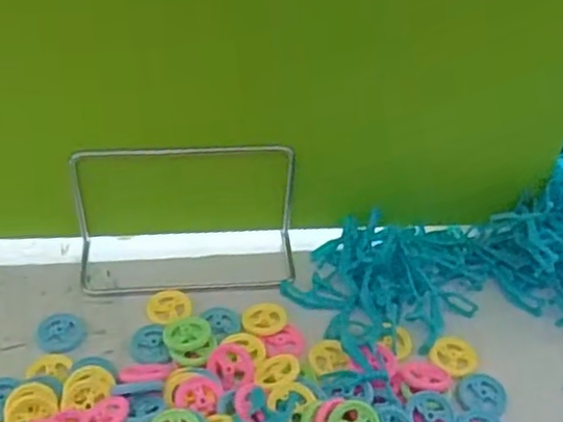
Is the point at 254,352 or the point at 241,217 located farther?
the point at 241,217

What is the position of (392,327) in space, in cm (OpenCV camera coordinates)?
(7.2, 7.6, 46.2)

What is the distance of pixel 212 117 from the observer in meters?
0.56

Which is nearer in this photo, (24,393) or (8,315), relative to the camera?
(24,393)

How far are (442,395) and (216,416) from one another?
0.13m

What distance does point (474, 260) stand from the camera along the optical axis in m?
0.52

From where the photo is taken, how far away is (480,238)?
0.53 metres

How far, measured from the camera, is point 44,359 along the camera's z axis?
43.5 cm

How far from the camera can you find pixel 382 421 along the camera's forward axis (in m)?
0.40

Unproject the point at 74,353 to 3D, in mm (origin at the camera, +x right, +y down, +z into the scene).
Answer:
(-129, 89, 439)

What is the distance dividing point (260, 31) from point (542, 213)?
0.25 metres

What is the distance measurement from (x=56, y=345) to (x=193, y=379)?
99 millimetres

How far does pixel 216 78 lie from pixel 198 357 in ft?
0.75

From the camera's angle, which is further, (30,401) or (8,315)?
(8,315)

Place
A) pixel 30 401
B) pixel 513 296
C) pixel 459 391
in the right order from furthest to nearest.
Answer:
pixel 513 296
pixel 459 391
pixel 30 401

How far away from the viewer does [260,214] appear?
543 mm

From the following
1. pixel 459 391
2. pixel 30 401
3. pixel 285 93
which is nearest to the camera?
pixel 30 401

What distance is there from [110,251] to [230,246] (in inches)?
3.42

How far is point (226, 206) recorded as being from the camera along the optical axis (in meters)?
0.54

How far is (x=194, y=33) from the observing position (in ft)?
1.81

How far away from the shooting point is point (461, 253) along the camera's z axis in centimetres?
51.4

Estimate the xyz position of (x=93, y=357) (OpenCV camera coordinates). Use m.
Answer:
(-0.117, 0.091, 0.437)

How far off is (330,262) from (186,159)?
135 mm
